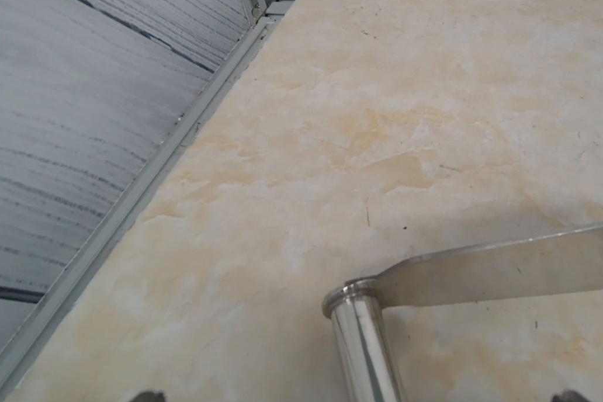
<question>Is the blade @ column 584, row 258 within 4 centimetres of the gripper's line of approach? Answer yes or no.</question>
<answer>no</answer>
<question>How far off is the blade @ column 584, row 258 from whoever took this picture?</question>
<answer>about 14.9 centimetres</answer>
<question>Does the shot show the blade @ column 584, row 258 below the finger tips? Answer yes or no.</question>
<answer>no</answer>
